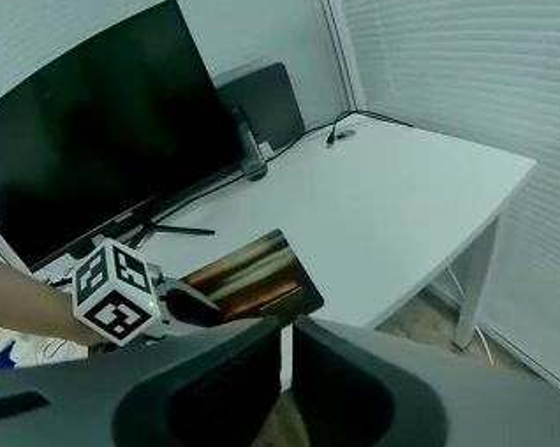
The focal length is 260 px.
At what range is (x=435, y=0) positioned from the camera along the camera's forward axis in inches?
15.42

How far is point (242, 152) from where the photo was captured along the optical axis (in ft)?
1.864

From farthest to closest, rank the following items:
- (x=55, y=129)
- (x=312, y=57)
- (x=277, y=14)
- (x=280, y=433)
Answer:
1. (x=280, y=433)
2. (x=312, y=57)
3. (x=277, y=14)
4. (x=55, y=129)

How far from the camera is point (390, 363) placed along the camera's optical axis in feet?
0.226

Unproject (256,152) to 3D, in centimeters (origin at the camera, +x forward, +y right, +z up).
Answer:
(67.0, -6.2, 18.3)

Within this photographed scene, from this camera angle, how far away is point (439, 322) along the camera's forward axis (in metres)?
0.951

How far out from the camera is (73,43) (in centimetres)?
46.3

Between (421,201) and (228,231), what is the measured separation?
388 mm

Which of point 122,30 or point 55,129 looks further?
point 55,129

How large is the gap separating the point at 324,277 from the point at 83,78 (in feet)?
1.827

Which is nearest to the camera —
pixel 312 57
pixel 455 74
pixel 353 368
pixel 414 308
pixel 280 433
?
pixel 353 368

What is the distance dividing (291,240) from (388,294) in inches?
7.90

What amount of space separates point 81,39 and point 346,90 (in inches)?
30.74

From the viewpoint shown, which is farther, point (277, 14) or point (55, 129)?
point (277, 14)

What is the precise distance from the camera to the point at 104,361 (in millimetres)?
62

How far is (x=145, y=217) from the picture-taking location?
660 millimetres

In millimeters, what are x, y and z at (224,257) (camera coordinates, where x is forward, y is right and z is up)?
(501, -105, -66)

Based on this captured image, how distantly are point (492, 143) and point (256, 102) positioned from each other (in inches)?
23.36

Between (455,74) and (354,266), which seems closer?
(354,266)

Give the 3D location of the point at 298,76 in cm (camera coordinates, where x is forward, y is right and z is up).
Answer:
(72.6, 5.3, 44.1)

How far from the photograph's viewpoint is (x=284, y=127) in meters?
0.740

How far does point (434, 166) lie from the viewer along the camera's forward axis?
49.0 centimetres

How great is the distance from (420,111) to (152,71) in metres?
0.657
